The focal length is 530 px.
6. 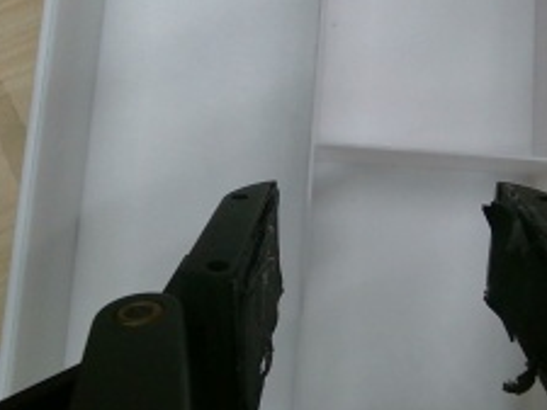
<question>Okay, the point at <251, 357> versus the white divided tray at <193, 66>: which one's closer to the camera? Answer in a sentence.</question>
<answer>The point at <251, 357> sits closer.</answer>
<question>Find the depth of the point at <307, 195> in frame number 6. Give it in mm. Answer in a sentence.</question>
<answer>The camera is 171 millimeters from the point at <307, 195> in frame number 6.</answer>
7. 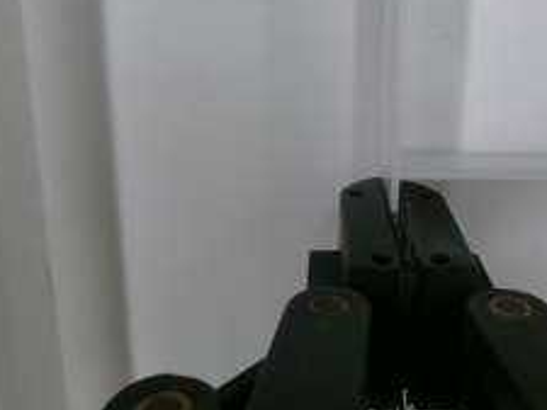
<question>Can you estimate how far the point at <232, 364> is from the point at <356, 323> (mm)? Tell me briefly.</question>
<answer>About 153 millimeters apart.</answer>
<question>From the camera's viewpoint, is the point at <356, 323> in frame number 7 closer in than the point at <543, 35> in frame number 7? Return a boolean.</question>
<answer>true</answer>
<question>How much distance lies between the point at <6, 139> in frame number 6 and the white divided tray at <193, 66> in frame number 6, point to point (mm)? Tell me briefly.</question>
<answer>approx 66 millimeters</answer>
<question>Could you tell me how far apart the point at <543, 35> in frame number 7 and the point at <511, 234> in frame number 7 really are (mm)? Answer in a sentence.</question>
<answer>I'd say 68 millimeters.</answer>
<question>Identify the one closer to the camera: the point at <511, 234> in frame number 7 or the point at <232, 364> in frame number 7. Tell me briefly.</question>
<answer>The point at <511, 234> in frame number 7.</answer>
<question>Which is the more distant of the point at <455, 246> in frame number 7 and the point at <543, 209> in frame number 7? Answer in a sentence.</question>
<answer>The more distant is the point at <543, 209> in frame number 7.</answer>
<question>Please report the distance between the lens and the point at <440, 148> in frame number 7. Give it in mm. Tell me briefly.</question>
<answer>Roughly 175 millimeters from the viewpoint.</answer>
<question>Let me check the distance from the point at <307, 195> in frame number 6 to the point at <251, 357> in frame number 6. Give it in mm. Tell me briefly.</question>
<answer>Best guess: 94 millimeters.</answer>
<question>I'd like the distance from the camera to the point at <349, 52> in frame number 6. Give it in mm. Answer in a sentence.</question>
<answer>It's roughly 179 millimeters from the lens.</answer>
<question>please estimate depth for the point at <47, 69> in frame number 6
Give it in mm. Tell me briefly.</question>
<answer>Somewhere near 159 millimeters.</answer>
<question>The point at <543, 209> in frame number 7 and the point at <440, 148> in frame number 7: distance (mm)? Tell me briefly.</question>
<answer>approx 41 millimeters</answer>
